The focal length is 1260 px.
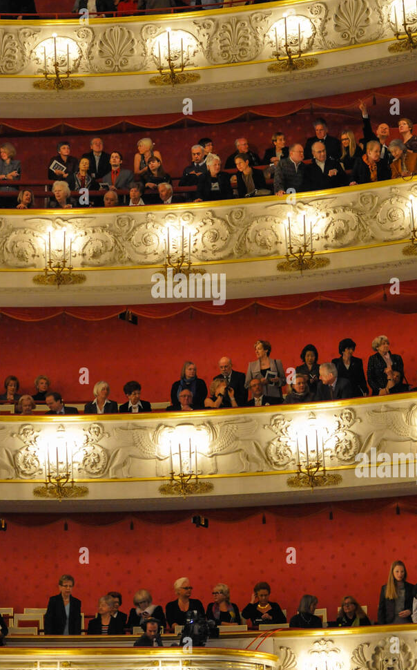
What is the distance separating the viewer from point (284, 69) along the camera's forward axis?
16.4 meters

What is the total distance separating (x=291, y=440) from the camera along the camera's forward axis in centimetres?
1438

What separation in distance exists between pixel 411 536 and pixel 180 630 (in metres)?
3.55

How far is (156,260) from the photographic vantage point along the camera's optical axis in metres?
15.8

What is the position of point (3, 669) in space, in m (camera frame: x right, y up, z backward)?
(-1.93, -3.15, -11.88)

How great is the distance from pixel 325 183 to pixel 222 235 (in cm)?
141

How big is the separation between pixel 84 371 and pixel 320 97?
4.93 m

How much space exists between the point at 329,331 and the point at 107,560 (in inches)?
162

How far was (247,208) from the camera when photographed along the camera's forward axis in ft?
51.2

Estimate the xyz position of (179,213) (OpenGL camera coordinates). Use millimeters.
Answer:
(-366, 1521, -15728)

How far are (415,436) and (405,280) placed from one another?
256 centimetres

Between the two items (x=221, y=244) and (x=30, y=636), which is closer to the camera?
(x=30, y=636)

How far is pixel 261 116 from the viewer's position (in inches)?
694

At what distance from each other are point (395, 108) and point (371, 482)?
18.2ft

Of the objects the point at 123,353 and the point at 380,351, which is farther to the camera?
the point at 123,353

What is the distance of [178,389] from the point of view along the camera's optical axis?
14.8 metres

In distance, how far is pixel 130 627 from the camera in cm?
1317

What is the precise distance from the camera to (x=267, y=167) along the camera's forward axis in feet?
51.6

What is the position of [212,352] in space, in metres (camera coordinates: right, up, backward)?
(0.06, -0.23, -16.82)

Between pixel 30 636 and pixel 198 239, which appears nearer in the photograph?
pixel 30 636

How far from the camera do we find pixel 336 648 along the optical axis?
1302 cm
